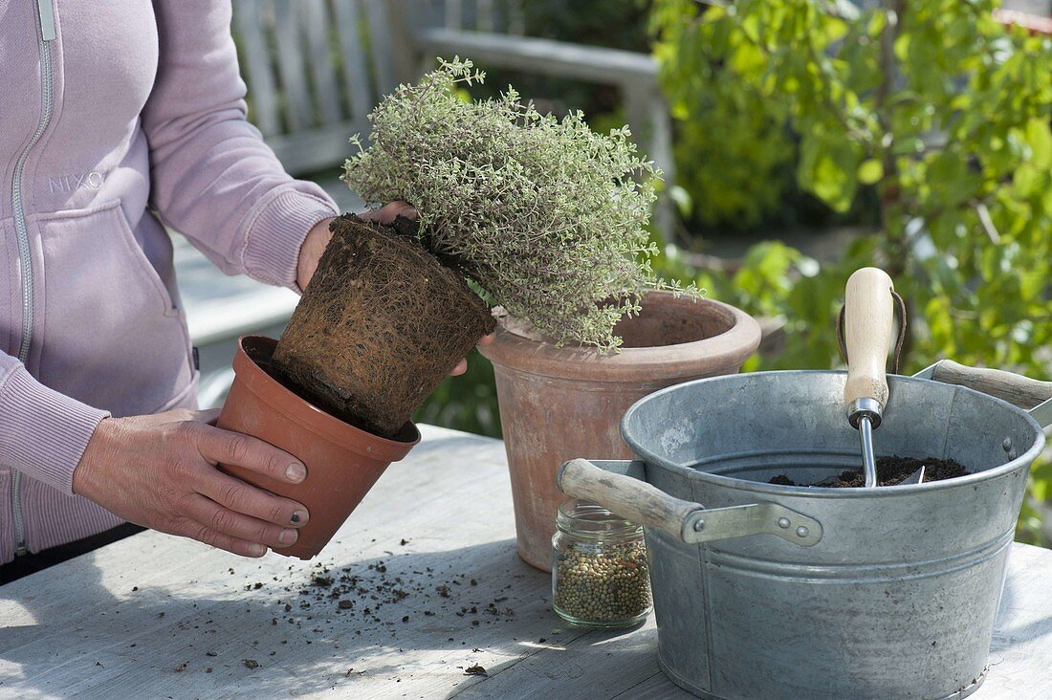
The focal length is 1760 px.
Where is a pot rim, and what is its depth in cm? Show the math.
Position in the image: (632, 356)
Edge pixels: (483, 356), (758, 341)
Apparent span = √((758 - 483)² + (356 - 341)²) = 275 px
Physical span ≈ 20.4 cm
Distance from the camera = focal length × physical span / apparent span = 1760 × 20.4 / 275 = 130.6 cm
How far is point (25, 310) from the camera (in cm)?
140.1
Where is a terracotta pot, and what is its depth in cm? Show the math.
Position in the image: (600, 395)
Edge pixels: (509, 464), (719, 302)
Apparent span = √((719 - 509)² + (464 - 302)²) = 265 px
Physical span ≈ 20.1 cm
Distance from the camera = focal length × physical span / apparent span = 1760 × 20.1 / 265 = 133.5 cm
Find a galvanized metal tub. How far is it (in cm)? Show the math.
Position in the image: (850, 544)
Edge pixels: (568, 490), (1006, 553)
Apparent span = √((1006 - 568)² + (553 - 490)²) = 443 px
Physical span ≈ 28.2 cm
Distance from the camera = focal length × physical span / apparent span = 1760 × 28.2 / 443 = 112.0 cm
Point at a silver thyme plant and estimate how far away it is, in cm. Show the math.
Position in the image: (516, 201)
Edge pixels: (378, 106), (674, 286)
Apparent span = √((674 - 378)² + (286 - 106)²) = 346 px
Physical span ≈ 25.2 cm
Distance from the camera = focal length × physical span / apparent span = 1760 × 25.2 / 346 = 128.2 cm
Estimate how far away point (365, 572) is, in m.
1.380
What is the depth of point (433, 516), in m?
1.500
